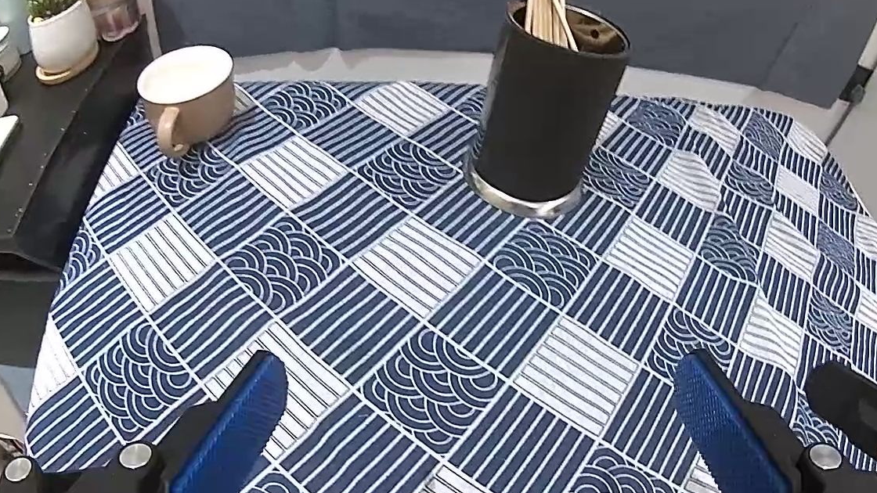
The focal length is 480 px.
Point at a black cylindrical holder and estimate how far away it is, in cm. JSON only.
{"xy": [547, 99], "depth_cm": 35.4}
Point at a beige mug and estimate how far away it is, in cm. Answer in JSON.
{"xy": [186, 89], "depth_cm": 37.4}
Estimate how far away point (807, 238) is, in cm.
49.4
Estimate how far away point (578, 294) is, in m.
0.386
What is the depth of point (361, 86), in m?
0.514
